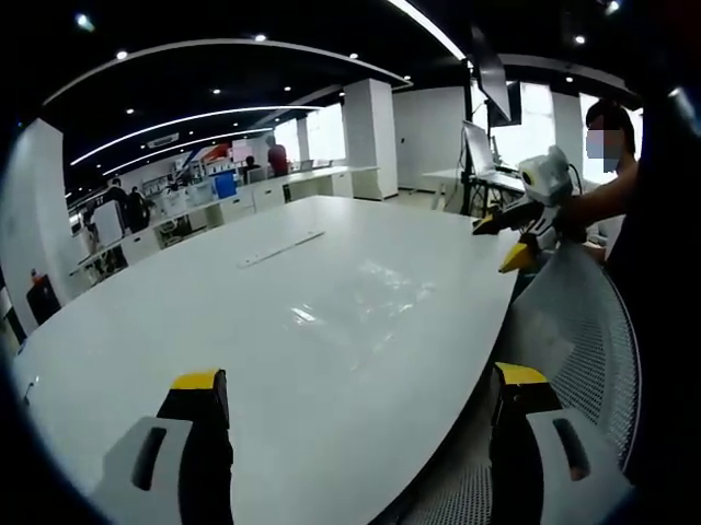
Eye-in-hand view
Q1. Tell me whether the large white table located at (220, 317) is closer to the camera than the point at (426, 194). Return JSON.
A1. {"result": true}

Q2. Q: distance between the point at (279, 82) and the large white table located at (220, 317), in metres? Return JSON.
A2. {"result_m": 5.51}

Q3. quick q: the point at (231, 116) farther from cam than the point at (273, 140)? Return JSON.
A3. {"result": false}

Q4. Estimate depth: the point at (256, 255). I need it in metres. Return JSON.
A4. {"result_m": 0.64}

